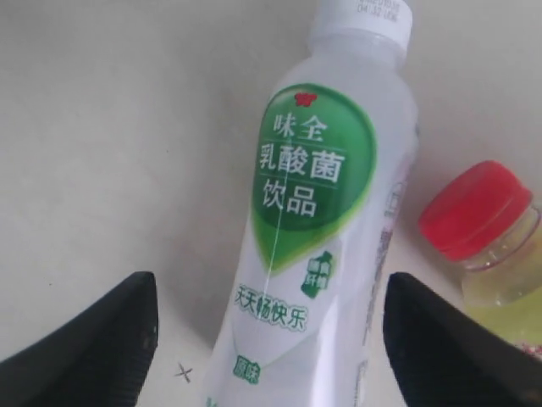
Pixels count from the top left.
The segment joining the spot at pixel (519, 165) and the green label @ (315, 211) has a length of 4.6 in.
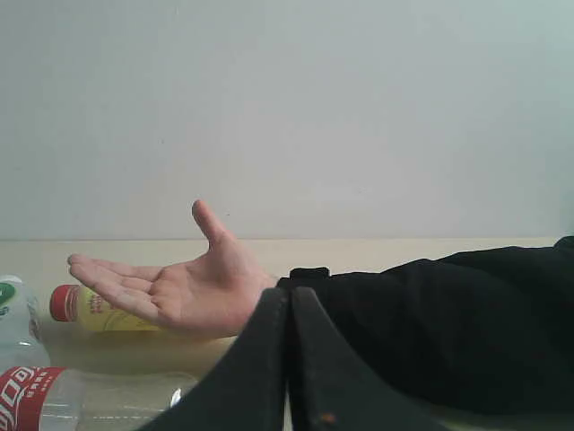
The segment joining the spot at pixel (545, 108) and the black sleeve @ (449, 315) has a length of 19.2 in.
